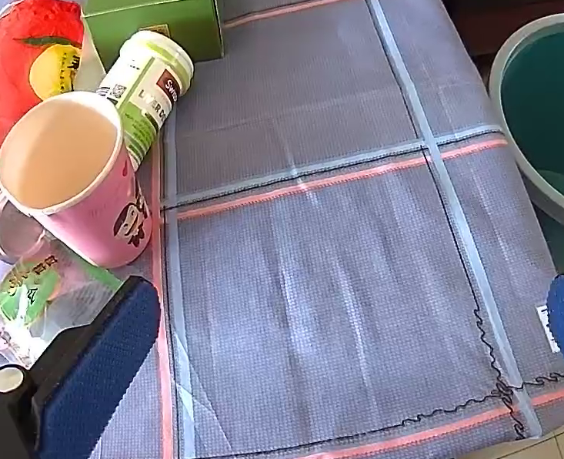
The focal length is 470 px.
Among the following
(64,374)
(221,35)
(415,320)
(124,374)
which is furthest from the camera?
(221,35)

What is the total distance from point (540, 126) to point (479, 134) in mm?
283

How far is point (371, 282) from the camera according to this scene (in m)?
0.245

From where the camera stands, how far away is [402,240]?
9.85 inches

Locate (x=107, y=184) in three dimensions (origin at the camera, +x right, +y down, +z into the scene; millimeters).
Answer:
(-82, -18, 211)

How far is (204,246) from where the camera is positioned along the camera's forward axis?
0.903ft

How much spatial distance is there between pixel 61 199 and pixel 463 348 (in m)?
0.236

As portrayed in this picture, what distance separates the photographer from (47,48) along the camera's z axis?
1.024 feet

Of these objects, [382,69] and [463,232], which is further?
[382,69]

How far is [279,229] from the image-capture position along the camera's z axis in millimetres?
270

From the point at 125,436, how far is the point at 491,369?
0.194 metres

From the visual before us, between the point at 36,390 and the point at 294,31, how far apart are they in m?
0.321

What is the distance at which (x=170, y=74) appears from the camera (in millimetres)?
294

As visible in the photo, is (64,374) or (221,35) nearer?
(64,374)

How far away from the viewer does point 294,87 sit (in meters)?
0.311

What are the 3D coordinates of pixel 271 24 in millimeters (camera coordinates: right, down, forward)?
(-11, -158, 345)

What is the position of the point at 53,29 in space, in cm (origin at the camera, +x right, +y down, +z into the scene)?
(-19.0, -14.8, 32.4)

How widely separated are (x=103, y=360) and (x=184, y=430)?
0.523 feet

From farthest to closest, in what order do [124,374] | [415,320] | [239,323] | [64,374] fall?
[239,323], [415,320], [124,374], [64,374]

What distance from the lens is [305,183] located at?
0.913 feet

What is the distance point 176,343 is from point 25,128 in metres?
0.142

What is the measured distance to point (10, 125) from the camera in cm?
27.5

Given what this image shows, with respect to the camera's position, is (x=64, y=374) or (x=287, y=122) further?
(x=287, y=122)
